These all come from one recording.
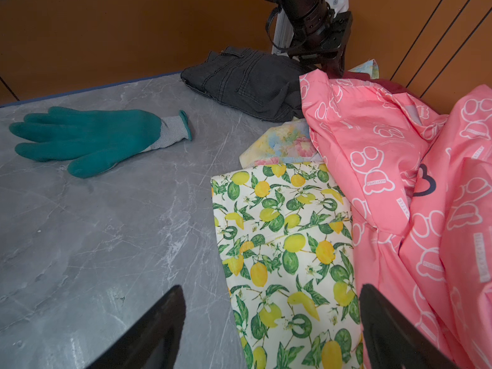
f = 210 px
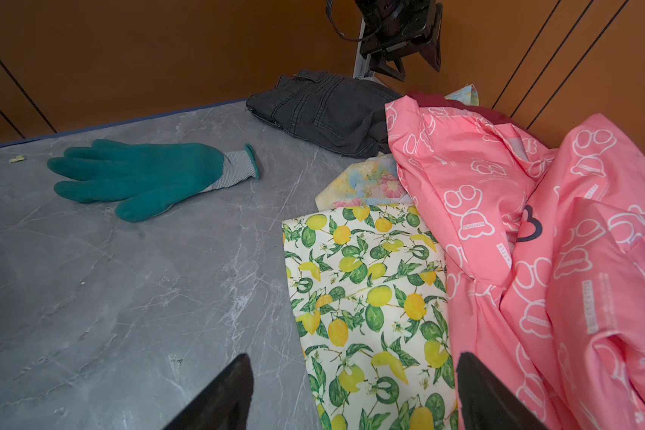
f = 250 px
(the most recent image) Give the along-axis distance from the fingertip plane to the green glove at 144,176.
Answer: The green glove at 144,176 is 0.248 m ahead.
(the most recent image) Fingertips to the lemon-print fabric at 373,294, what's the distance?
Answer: It's 0.158 m.
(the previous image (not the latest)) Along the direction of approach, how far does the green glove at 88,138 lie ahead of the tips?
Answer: I'd say 0.239 m.
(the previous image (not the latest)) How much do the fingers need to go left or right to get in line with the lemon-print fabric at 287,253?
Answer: Roughly 0.019 m to the right for the lemon-print fabric at 287,253.
